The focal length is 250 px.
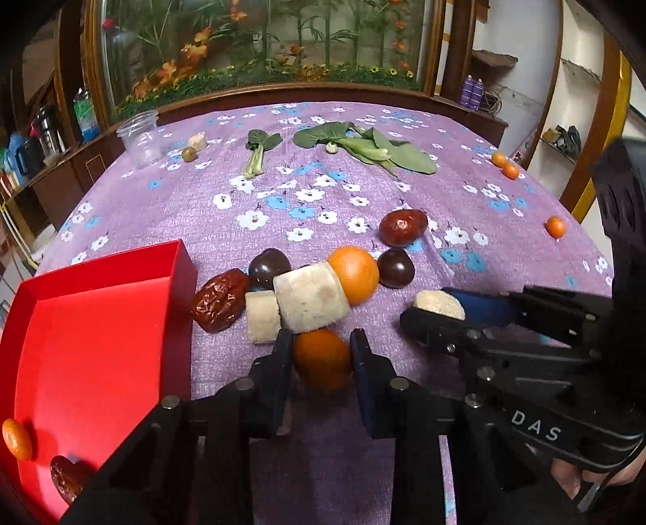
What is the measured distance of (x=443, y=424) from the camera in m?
0.060

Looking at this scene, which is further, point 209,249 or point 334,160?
point 334,160

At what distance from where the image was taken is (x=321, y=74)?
37.83 inches

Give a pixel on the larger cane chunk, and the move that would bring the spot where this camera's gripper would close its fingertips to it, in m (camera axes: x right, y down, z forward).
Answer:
[311,301], offset (-0.005, -0.021, -0.019)

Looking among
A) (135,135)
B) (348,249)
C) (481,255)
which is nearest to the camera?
(348,249)

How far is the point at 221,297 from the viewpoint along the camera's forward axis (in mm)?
135

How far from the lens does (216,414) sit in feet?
0.197

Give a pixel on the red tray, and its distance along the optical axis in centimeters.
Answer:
(174, 315), 11.7 centimeters

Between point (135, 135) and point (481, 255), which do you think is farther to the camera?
point (135, 135)

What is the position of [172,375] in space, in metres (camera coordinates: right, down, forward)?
(-0.075, 0.052, 0.100)

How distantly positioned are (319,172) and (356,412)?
0.240m

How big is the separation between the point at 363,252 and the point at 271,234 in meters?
0.088

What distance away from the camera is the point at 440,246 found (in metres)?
0.201

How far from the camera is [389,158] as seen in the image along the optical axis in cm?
28.2

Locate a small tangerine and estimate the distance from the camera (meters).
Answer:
(322, 360), 0.105 meters

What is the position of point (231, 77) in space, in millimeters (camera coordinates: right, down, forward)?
(-440, -951, 876)

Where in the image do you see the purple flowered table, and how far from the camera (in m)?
[505, 250], 0.204 m

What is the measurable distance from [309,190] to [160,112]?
45.81 inches

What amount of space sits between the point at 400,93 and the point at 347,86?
30.9 cm

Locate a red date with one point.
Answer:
[67, 479]

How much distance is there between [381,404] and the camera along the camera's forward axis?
71mm

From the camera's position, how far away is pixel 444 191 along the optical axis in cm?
26.8
